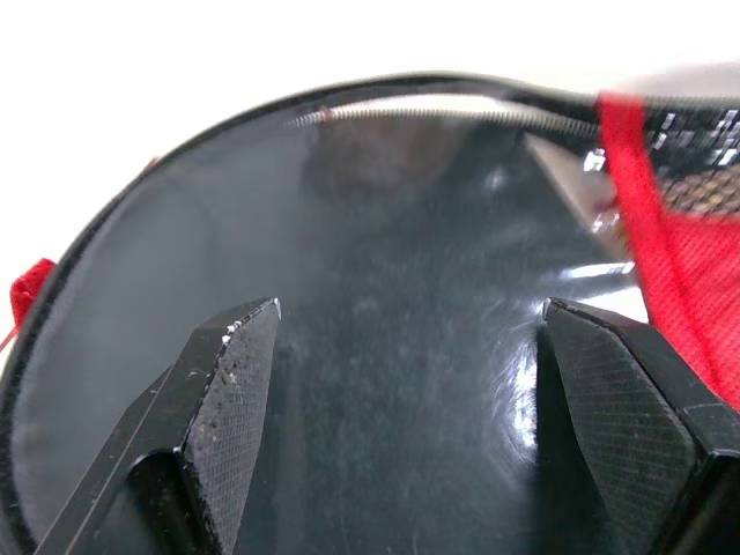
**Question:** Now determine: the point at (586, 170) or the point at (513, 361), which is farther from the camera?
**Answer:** That's the point at (586, 170).

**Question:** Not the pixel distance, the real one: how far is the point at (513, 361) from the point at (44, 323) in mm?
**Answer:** My estimate is 128 millimeters.

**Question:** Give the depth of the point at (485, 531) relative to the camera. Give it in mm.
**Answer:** 86 millimeters or so.

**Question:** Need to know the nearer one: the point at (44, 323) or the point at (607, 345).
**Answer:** It looks like the point at (607, 345) is nearer.

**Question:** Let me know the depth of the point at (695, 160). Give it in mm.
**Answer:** It's roughly 128 millimeters from the lens.

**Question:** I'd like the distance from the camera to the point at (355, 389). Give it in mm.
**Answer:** The depth is 106 millimeters.

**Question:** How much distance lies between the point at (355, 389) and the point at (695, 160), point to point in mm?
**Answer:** Straight line: 115 millimeters.

